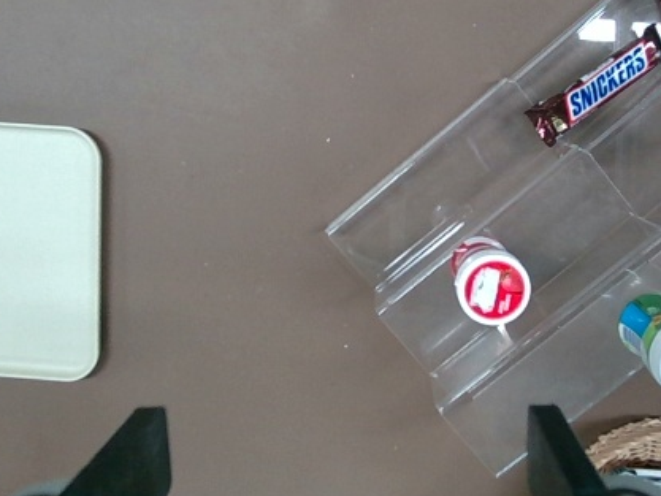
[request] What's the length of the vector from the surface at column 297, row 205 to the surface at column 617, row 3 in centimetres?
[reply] 34.8cm
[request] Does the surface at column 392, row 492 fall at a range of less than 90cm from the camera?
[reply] Yes
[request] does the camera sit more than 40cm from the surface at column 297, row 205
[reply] Yes
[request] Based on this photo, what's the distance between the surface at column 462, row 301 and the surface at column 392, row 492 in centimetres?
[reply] 31.1cm
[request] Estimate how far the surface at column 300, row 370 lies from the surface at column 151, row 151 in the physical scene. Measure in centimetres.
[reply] 25.8cm
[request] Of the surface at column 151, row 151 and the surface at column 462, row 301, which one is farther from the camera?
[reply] The surface at column 151, row 151
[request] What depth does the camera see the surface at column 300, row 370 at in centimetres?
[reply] 64.2cm
